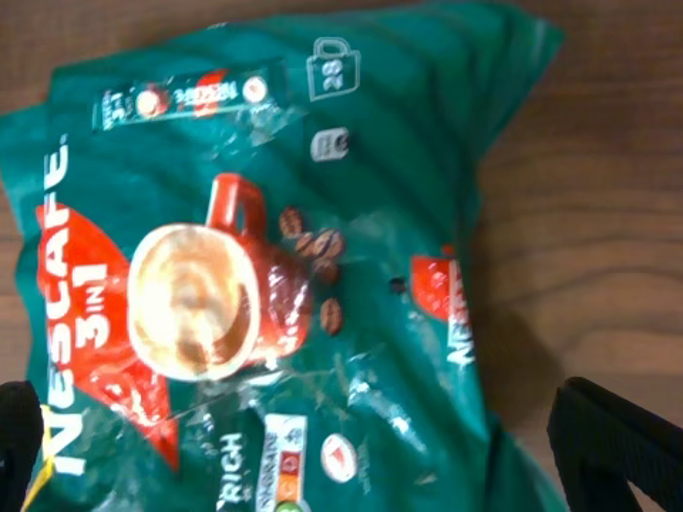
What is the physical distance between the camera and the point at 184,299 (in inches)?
6.23

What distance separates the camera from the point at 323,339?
154 millimetres

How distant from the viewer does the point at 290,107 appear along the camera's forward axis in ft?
0.484

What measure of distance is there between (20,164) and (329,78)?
149 millimetres

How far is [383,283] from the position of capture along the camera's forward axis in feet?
0.491

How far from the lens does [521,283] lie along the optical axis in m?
0.210

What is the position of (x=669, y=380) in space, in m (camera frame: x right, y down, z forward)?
(0.135, 0.052, 0.203)

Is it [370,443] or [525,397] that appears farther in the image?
[525,397]

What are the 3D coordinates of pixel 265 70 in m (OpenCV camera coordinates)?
(-0.025, -0.061, 0.149)

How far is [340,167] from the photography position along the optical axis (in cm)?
14.6

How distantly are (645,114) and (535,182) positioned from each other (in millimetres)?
51

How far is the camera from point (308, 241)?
0.501ft

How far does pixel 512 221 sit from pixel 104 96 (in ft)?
0.577

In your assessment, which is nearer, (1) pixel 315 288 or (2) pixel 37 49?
(1) pixel 315 288

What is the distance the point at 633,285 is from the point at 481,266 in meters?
0.061

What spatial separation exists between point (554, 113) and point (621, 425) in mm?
165

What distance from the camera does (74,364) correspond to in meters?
0.164

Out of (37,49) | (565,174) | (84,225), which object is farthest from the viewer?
(37,49)

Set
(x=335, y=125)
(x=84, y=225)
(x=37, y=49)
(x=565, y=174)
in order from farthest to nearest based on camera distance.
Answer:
(x=37, y=49), (x=565, y=174), (x=84, y=225), (x=335, y=125)

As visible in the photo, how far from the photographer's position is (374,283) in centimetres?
15.1

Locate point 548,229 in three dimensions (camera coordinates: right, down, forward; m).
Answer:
(0.089, -0.011, 0.209)

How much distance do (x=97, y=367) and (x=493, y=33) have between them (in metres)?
0.181
